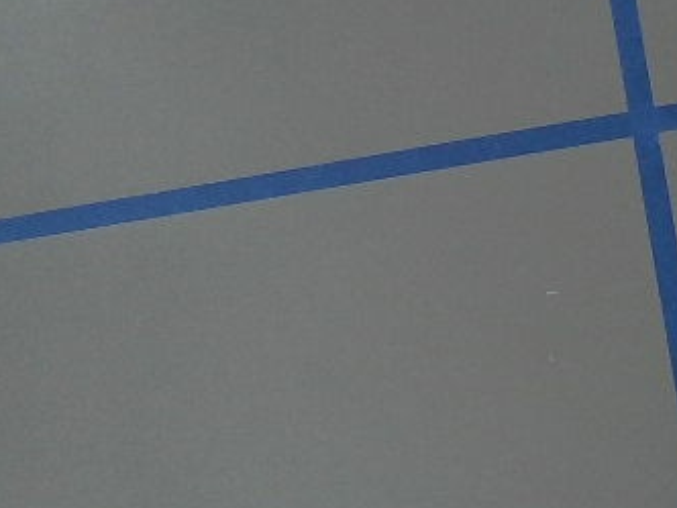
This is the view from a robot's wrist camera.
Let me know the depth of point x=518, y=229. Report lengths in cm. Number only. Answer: 36.6
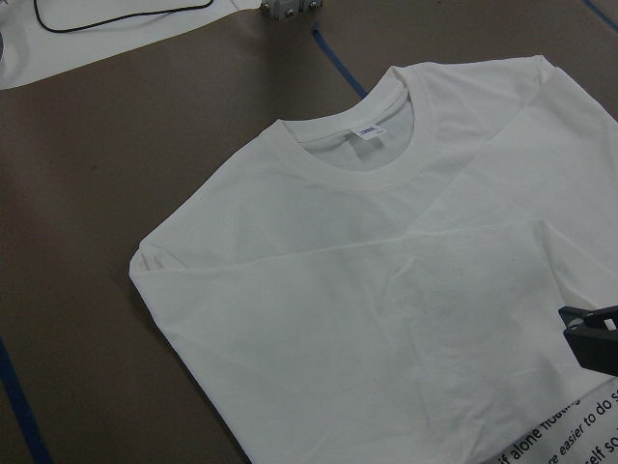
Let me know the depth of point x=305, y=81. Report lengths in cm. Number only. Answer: 48.2
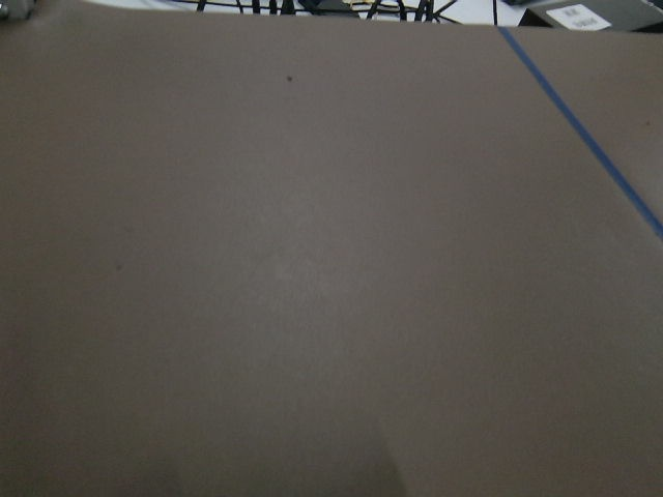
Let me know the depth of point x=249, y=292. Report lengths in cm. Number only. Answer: 22.3
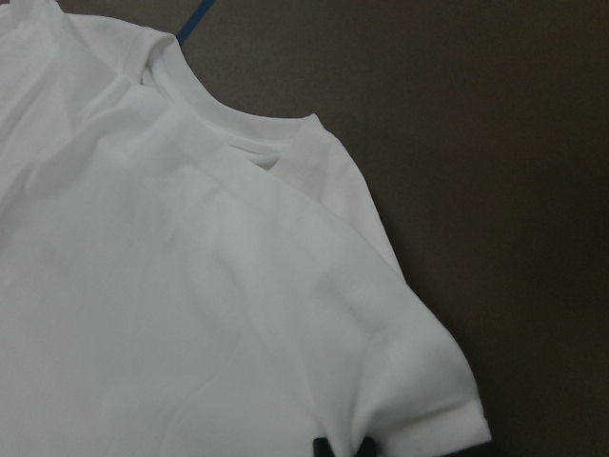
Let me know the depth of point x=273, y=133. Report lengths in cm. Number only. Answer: 29.6
